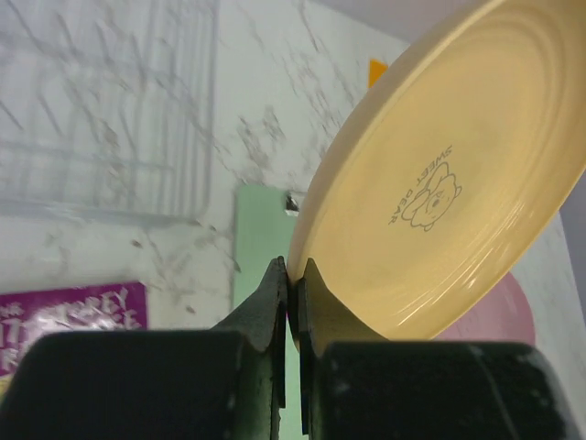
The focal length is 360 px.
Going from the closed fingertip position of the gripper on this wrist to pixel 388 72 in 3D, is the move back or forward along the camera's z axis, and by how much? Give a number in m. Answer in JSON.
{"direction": "back", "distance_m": 0.049}

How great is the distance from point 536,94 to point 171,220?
33.1 centimetres

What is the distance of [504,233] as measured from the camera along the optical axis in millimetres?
225

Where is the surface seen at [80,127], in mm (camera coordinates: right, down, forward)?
(-222, -95, 362)

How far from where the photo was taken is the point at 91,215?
346 millimetres

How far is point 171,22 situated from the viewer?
44.2cm

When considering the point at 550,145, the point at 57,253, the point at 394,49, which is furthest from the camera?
the point at 394,49

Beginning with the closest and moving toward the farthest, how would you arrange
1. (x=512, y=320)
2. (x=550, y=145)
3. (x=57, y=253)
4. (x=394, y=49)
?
(x=550, y=145) → (x=57, y=253) → (x=512, y=320) → (x=394, y=49)

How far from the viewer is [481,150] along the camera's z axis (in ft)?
0.592

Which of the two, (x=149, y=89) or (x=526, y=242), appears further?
(x=149, y=89)

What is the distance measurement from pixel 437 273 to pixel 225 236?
248mm

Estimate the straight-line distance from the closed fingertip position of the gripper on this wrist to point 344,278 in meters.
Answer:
0.035

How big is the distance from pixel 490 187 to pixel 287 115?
13.15 inches

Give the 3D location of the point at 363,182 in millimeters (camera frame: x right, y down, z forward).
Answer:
(26, -15, 142)

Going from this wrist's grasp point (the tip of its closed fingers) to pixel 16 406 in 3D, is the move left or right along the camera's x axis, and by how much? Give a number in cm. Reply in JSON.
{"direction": "left", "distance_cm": 2.2}

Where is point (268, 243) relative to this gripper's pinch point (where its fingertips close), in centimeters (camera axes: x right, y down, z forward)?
(-3.3, 0.7, 27.4)

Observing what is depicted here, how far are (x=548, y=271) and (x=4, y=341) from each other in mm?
816

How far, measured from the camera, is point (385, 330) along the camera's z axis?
21.2 cm

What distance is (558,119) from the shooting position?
0.186 m

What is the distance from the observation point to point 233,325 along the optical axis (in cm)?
7.9

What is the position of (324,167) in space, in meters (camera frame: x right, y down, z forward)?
(0.008, -0.016, 0.106)

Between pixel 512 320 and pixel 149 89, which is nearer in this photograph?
pixel 149 89

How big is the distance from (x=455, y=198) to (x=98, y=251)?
0.316 meters

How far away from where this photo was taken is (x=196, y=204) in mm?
398

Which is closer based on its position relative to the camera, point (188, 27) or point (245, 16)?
point (188, 27)

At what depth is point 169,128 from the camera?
1.333 ft

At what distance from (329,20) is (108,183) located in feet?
1.417
